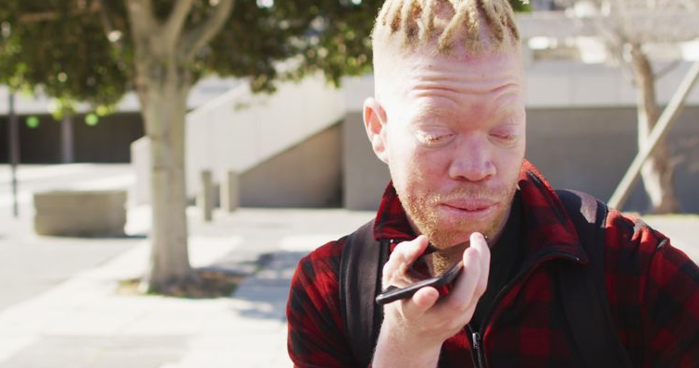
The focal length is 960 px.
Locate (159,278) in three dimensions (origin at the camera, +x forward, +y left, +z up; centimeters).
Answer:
(1123, 224, -112)

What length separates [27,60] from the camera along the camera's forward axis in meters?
13.0

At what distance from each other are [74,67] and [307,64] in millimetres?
3327

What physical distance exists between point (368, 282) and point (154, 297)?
9.76 metres

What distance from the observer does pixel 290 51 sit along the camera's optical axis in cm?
1354

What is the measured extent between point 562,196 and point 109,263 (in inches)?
504

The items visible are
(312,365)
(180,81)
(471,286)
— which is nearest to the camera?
(471,286)

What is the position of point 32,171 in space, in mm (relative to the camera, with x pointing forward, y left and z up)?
(43509, 14570, 576)

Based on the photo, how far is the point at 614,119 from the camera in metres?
21.7

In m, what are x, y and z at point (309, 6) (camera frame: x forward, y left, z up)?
(12.26, 0.51, 2.26)

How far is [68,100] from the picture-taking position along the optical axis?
14417mm

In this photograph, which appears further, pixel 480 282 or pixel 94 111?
pixel 94 111

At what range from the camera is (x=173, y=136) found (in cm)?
1150

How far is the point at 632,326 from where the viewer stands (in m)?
1.59

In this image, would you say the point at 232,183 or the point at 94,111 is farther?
the point at 232,183

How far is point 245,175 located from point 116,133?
33.2 meters

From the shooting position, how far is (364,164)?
21.6 metres

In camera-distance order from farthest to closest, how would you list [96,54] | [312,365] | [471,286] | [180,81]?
[96,54]
[180,81]
[312,365]
[471,286]

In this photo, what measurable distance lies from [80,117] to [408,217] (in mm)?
55578

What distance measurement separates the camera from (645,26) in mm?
19147

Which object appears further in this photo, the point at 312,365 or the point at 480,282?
the point at 312,365

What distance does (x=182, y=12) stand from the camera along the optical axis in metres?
11.1

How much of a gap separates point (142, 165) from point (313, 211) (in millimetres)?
4470
